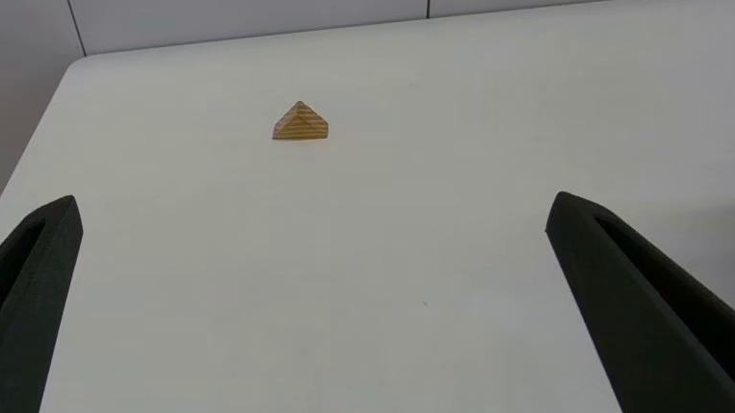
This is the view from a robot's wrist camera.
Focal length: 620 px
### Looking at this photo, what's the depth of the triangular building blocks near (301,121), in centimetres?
54.3

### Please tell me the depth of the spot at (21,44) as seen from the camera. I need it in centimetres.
68.2

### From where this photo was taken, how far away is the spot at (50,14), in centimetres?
66.8

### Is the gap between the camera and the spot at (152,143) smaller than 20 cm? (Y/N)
N.

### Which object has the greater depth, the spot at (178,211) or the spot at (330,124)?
spot at (330,124)

